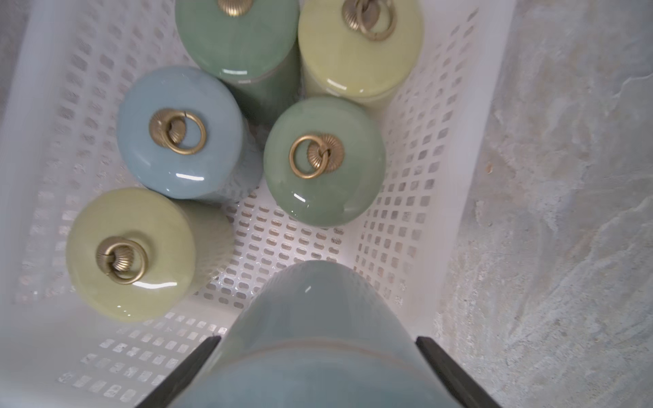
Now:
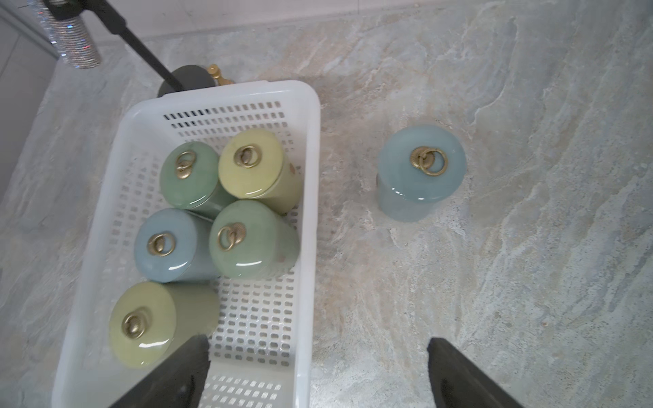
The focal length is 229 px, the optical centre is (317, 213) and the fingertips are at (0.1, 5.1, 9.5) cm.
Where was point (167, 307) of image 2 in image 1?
[182, 240]
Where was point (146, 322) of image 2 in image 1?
[145, 258]
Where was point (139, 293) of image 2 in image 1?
[128, 206]
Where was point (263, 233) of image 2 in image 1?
[369, 168]
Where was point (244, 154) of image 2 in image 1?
[368, 9]
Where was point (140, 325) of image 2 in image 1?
[133, 262]
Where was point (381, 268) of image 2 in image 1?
[453, 245]
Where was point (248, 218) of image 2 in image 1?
[348, 134]
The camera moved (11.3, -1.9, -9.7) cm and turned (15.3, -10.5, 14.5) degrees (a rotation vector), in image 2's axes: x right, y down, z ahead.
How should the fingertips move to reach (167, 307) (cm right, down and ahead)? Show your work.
Match in image 1: (182, 240)
Lens distortion: small
Without the rotation = (182, 240) rotated by (-15.3, 10.5, -14.5) degrees = (243, 329)
Shift in x = 243 − 167 = 76 px
Pixels from centre = 243 − 317 = -74 px
Depth = (focal length × move right − pixels from centre × move ahead) / shift = (229 × 11.3 − (-74) × (-9.7)) / 76 = (2587.7 − 717.8) / 76 = 1869.9 / 76 = 24.6 cm
Right of the camera ≈ -16.1 cm
Down from the camera ≈ 9.3 cm
From the fingertips = (right, down, depth) − fingertips = (-16.1, 9.3, 24.6) − (0.1, 5.1, 9.5) = (-16.2, 4.2, 15.1) cm
If I closed now, would that point be between the fingertips? no
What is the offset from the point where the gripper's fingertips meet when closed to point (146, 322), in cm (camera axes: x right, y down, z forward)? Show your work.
Match in image 1: (145, 258)
Lens distortion: small
Without the rotation = (145, 258) rotated by (-15.3, 10.5, -14.5) degrees = (212, 355)
Shift in x = 212 − 146 = 66 px
Pixels from centre = 212 − 317 = -105 px
Depth = (focal length × move right − pixels from centre × move ahead) / shift = (229 × 11.3 − (-105) × (-9.7)) / 66 = (2587.7 − 1018.5) / 66 = 1569.2 / 66 = 23.8 cm
Right of the camera ≈ -17.8 cm
Down from the camera ≈ 10.5 cm
From the fingertips = (right, down, depth) − fingertips = (-17.8, 10.5, 23.8) − (0.1, 5.1, 9.5) = (-17.9, 5.4, 14.3) cm
If I closed now, would that point be between the fingertips? no
